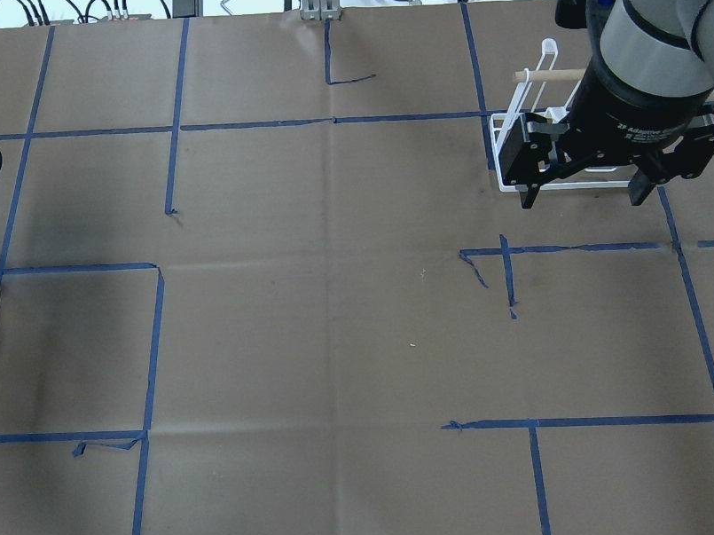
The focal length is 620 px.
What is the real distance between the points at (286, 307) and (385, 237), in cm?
17.5
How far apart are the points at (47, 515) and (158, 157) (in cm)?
53.1
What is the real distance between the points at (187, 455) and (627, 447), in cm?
54.5
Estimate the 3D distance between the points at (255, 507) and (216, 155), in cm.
51.9
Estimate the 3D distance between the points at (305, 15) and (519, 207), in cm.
49.0
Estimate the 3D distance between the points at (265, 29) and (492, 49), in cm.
38.7
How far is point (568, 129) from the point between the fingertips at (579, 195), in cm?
10.5
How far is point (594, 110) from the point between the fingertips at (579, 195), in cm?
14.7
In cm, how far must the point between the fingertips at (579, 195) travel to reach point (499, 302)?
32.2
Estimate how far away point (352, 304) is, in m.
0.853
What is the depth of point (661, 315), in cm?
82.6
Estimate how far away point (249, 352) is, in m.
0.832
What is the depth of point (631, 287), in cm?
84.0
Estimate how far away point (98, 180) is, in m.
0.963
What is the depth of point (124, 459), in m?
0.787
